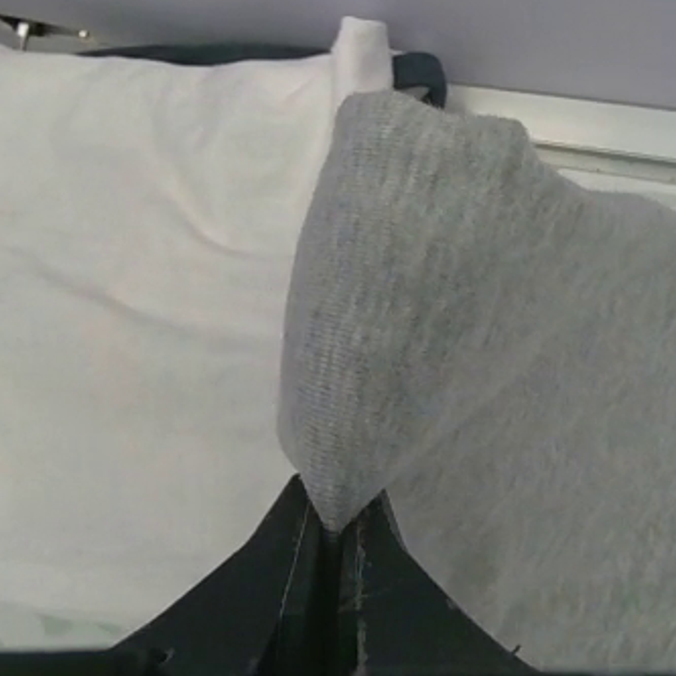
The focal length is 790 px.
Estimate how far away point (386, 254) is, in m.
0.116
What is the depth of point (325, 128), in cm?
30.6
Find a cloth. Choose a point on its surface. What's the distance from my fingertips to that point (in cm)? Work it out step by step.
Where the fingertips would meet: pixel (338, 492), depth ≈ 14.8 cm
Cloth: pixel (92, 457), depth ≈ 32.5 cm
Ahead = object depth − fingertip depth = 32.5 − 14.8 = 17.7 cm
Right of the fingertips ≈ -11.1 cm
Down from the fingertips ≈ 1.5 cm
Straight-line distance = √(ahead² + right² + down²) = √(17.7² + (-11.1)² + 1.5²) = 20.9 cm
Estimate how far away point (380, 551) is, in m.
0.103
